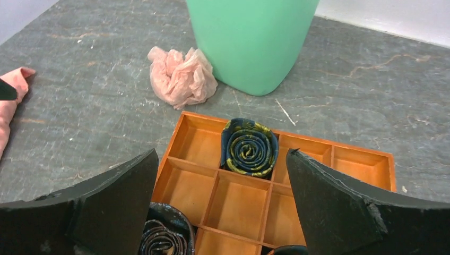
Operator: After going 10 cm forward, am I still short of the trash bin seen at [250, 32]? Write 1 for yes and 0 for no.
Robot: 1
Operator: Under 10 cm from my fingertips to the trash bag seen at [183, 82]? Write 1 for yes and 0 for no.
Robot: 0
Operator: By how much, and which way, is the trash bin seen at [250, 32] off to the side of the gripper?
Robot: Right 3.9 cm.
